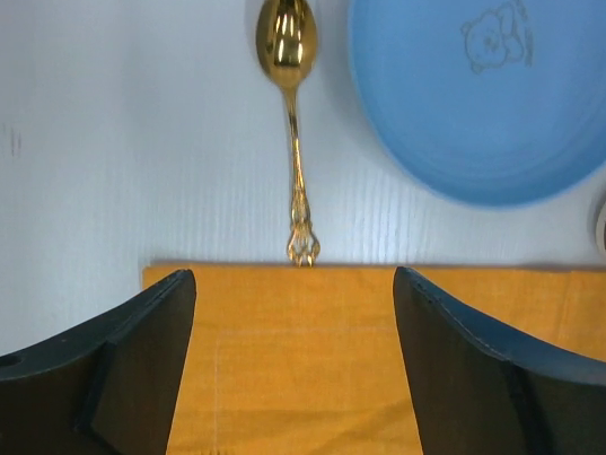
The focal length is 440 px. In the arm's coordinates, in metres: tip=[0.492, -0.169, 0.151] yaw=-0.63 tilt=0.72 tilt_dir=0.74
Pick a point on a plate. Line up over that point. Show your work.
Plate: at (499, 61)
Where the gripper would land: (260, 220)
Gap right in the picture ≈ 0.147 m
Gap up in the picture ≈ 0.095 m
Picture right, in the arm's axes = (cos(yaw), sin(yaw)) = (cos(-0.63), sin(-0.63)) = (0.808, -0.589)
Picture up, in the arm's axes = (-sin(yaw), cos(yaw)) = (0.589, 0.808)
Move = gap right × picture right + gap up × picture up = 0.147 × (0.808, -0.589) + 0.095 × (0.589, 0.808) = (0.175, -0.010) m
New position = tip + move = (0.492, -0.169) + (0.175, -0.010) = (0.667, -0.179) m
Distance to move = √(0.175² + (-0.010)²) = 0.175 m
Lined up before moving (within 0.02 m)? 0.175 ≥ 0.02, so no
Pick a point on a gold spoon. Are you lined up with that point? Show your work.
Gold spoon: at (286, 25)
Where the gripper would land: (260, 220)
Gap right in the picture ≈ 0.013 m
Gap up in the picture ≈ 0.107 m
Picture right, in the arm's axes = (cos(yaw), sin(yaw)) = (cos(-0.63), sin(-0.63)) = (0.808, -0.589)
Picture up, in the arm's axes = (-sin(yaw), cos(yaw)) = (0.589, 0.808)
Move = gap right × picture right + gap up × picture up = 0.013 × (0.808, -0.589) + 0.107 × (0.589, 0.808) = (0.074, 0.079) m
New position = tip + move = (0.492, -0.169) + (0.074, 0.079) = (0.566, -0.090) m
Distance to move = √(0.074² + 0.079²) = 0.108 m
Lined up (within 0.02 m)? 0.108 ≥ 0.02, so no
